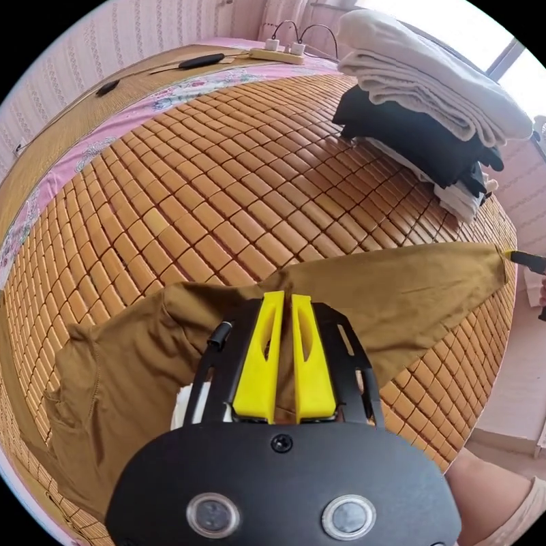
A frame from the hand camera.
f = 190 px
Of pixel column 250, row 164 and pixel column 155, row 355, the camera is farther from pixel column 250, row 164.
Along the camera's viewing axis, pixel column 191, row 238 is 22 cm out.
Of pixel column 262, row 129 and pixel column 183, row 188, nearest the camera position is pixel column 183, row 188.
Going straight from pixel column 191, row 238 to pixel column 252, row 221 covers 8 cm.
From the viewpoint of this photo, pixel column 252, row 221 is 23 cm away.
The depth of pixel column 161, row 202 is 23 cm.
